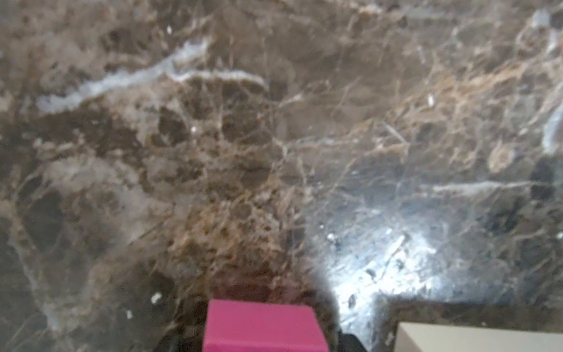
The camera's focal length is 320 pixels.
### Let me know how far beyond the point at (4, 302) the point at (552, 340) sits along the viewing direction.
0.9 inches

### Check whether the distance from the camera to the bench at (249, 110) is below 6 inches.
Yep

### I want to know how far the point at (58, 111) is from the camera.
3.2 inches

